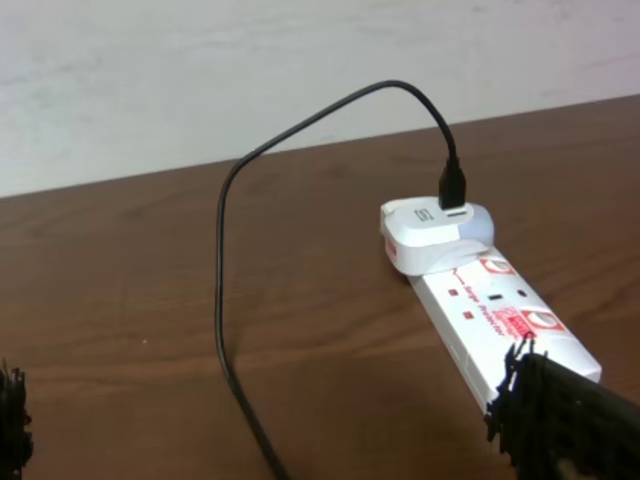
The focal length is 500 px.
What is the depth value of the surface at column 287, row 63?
56.6 centimetres
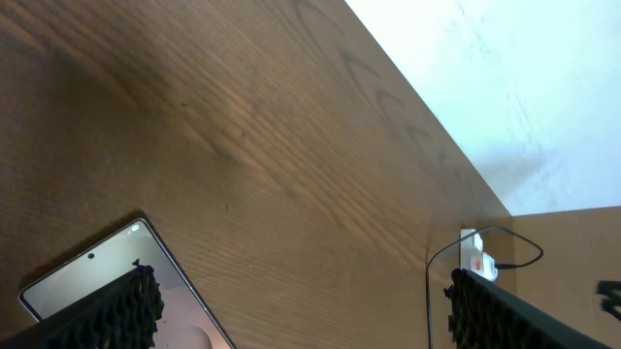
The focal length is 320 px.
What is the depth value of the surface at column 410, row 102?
62.3 centimetres
